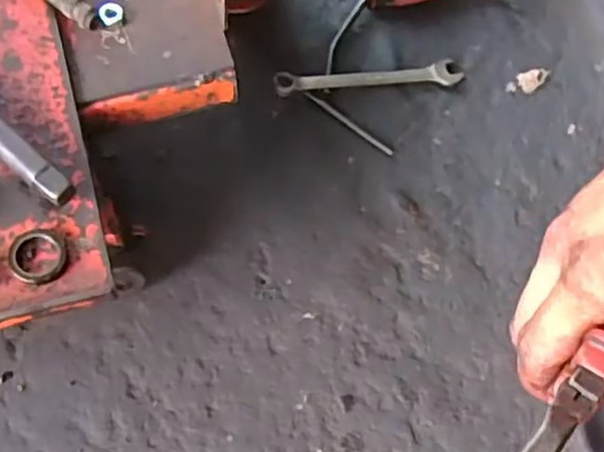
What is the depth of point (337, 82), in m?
0.53
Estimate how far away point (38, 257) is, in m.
0.31
